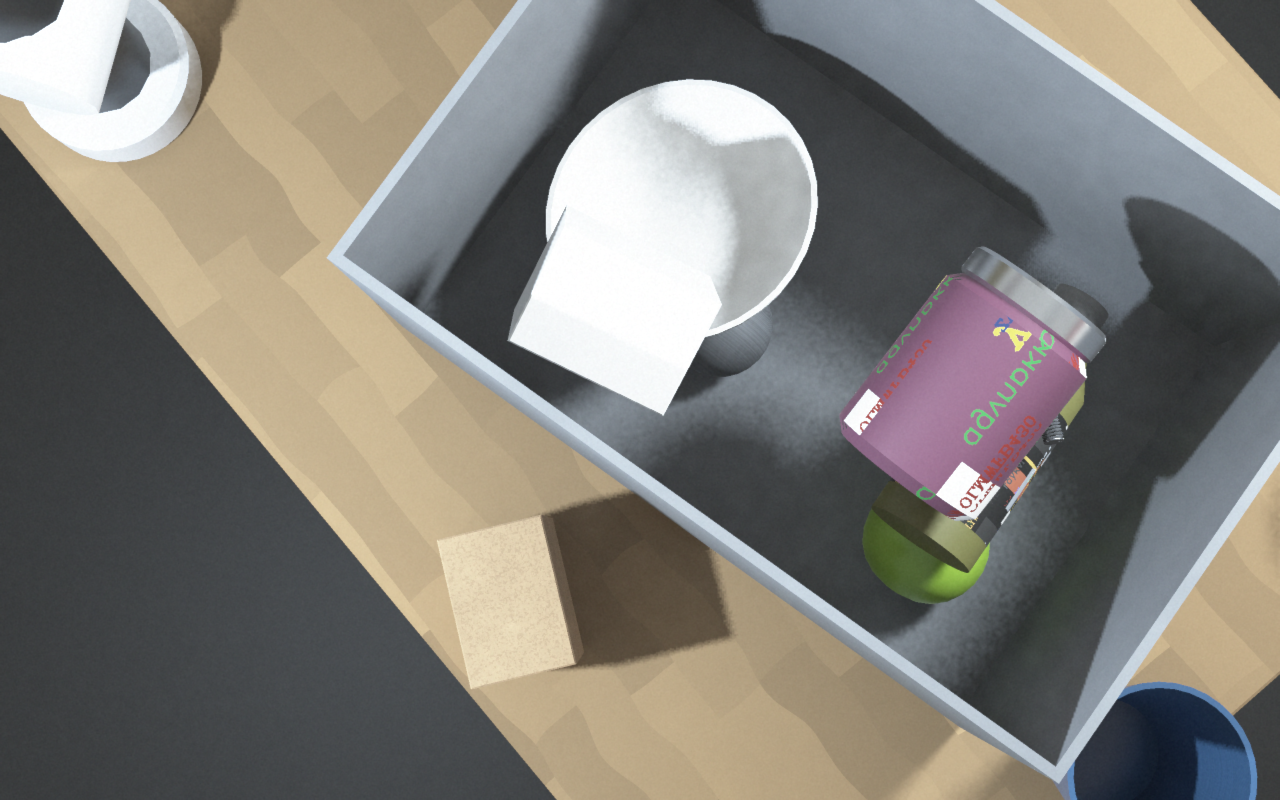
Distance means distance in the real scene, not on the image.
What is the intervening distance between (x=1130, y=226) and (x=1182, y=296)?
0.067 metres

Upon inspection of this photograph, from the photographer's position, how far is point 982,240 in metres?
0.928

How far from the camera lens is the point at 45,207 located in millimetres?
1720

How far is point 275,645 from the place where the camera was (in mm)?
1677

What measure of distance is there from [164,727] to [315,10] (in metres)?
0.959

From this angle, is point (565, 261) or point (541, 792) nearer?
point (565, 261)

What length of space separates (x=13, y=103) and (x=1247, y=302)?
26.84 inches

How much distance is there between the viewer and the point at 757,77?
93.7 cm

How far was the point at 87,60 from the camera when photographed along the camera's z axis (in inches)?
31.77

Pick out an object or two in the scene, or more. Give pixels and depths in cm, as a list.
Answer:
- jar [971, 384]: 71.4 cm
- box [511, 600]: 81.7 cm

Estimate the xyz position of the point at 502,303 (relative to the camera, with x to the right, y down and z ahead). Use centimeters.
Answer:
(-7.7, -5.4, 92.6)

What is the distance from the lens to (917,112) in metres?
0.892

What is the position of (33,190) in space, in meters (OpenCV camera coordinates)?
(-0.632, -0.218, 1.721)

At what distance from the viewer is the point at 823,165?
932mm

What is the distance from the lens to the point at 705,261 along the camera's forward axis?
0.874 metres

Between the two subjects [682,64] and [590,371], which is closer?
[590,371]

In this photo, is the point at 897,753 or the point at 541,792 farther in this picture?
the point at 541,792

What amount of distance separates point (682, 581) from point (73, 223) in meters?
1.050
